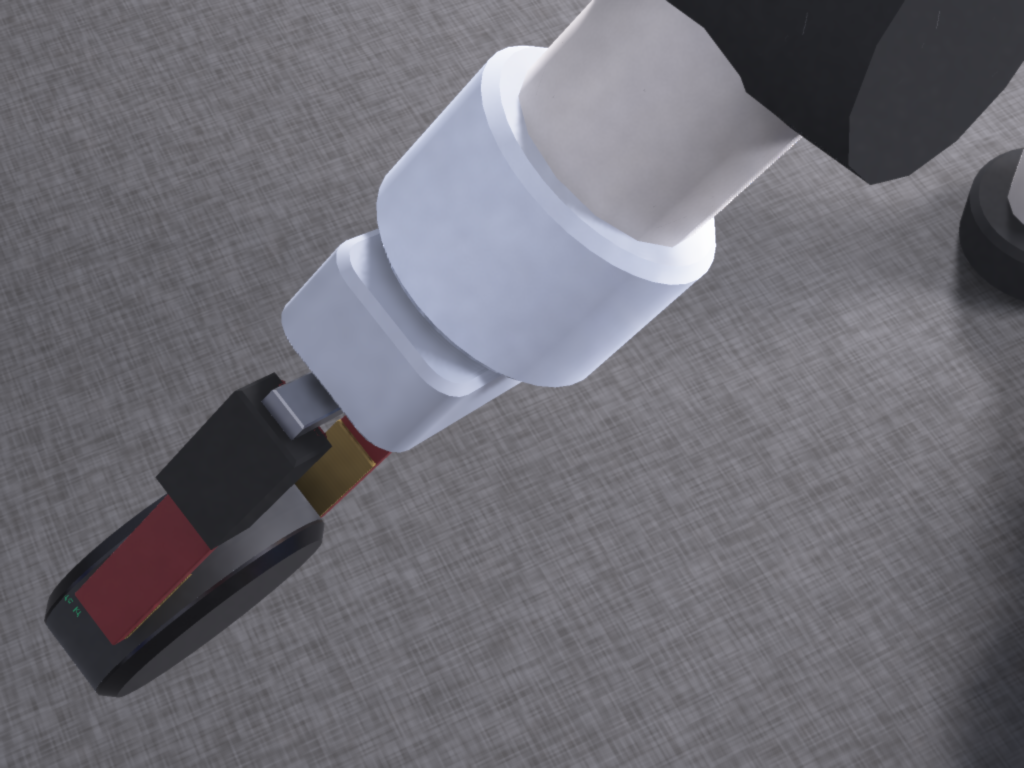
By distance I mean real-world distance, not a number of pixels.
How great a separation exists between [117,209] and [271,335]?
0.133 meters

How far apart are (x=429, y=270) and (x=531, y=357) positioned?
0.103 ft

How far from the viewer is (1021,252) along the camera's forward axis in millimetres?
823

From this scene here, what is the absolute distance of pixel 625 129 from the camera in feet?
1.105

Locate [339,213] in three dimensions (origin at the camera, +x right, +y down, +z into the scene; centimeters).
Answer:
(-9.8, -9.6, 89.1)

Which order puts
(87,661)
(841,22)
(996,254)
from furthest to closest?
(996,254) → (87,661) → (841,22)

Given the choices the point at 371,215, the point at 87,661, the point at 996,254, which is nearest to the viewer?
the point at 87,661

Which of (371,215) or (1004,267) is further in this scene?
(371,215)

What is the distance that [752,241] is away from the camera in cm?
87.5

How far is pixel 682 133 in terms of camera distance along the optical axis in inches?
13.11

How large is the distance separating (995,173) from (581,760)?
1.305 ft

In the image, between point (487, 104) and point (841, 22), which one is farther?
point (487, 104)

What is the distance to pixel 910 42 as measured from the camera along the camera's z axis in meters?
0.297

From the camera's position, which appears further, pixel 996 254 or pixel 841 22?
pixel 996 254

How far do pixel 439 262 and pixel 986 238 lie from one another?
0.547 m

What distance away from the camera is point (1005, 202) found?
843 mm

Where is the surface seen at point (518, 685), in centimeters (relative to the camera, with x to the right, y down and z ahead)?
(0.3, 13.7, 71.8)

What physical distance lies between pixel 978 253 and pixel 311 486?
1.556ft

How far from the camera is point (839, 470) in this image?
78.5 centimetres

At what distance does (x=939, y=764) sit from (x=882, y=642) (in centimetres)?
6.2

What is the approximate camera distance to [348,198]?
89.8 centimetres

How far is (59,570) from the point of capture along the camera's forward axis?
0.756 metres

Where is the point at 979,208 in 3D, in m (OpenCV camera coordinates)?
(0.250, -0.094, 0.842)
